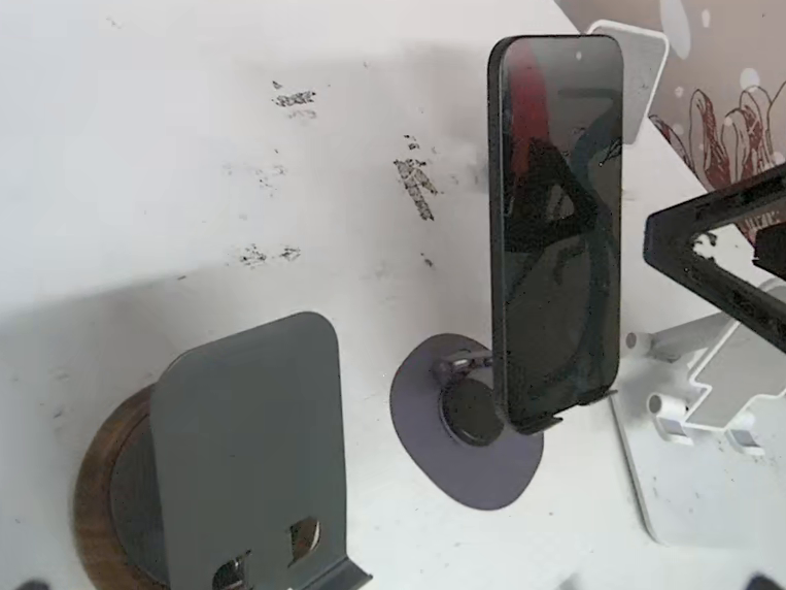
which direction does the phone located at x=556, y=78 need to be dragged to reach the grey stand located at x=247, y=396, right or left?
Left.
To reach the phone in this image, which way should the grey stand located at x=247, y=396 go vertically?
Up.
